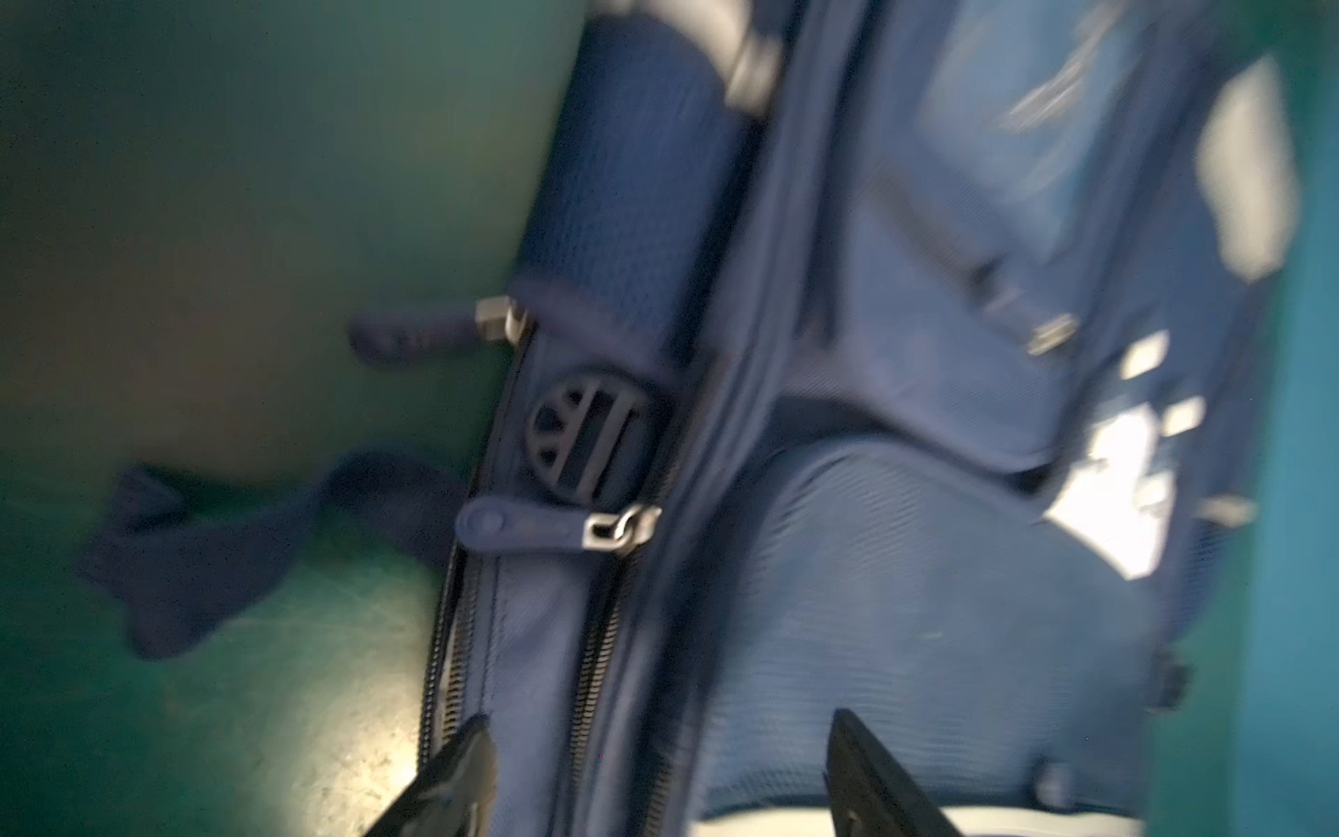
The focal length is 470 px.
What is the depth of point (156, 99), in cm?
9.9
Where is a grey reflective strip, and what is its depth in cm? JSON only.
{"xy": [741, 54], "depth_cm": 11.3}
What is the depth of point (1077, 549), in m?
0.172
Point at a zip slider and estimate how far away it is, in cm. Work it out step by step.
Pixel: (509, 527)
Edges: (455, 522), (653, 533)
Apparent span = √((653 - 455)² + (533 - 522)²) = 198 px
Real span ≈ 4.4 cm
Depth = focal length · real span / apparent span = 470 · 4.4 / 198 = 10.4 cm
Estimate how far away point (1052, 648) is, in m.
0.175
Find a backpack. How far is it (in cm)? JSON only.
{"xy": [881, 312], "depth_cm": 11.8}
